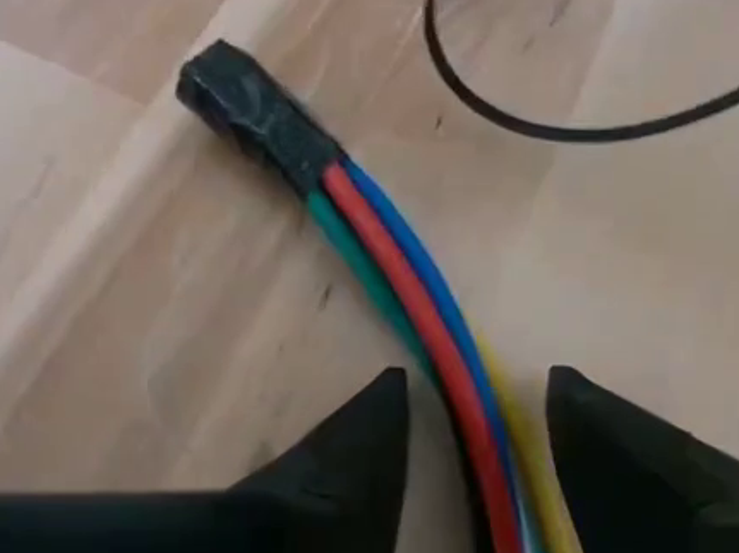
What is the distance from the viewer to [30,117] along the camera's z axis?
0.110 m

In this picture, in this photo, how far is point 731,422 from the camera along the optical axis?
0.096m

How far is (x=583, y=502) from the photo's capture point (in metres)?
0.084

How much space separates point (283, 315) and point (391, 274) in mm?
20

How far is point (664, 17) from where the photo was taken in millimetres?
119

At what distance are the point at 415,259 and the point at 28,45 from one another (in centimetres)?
8.6

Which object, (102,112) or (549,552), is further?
(102,112)

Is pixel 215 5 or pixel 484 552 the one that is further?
pixel 215 5

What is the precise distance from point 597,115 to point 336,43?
0.056 meters

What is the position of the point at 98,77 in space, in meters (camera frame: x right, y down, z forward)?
(-0.051, -0.038, 0.113)

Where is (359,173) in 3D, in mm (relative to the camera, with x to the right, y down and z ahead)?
(-2, -18, 99)

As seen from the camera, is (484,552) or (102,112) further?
(102,112)

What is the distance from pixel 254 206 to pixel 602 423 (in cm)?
6.8

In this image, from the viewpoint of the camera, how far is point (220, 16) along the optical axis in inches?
4.59

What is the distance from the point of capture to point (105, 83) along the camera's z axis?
11.2 cm

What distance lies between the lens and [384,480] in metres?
0.076

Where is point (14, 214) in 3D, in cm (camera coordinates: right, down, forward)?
(-6.3, -1.1, 10.5)

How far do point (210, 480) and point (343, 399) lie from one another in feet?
0.083

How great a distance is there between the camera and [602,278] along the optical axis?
0.101m

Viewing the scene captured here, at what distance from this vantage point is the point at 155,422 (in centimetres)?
9.2

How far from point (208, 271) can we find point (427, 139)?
48mm
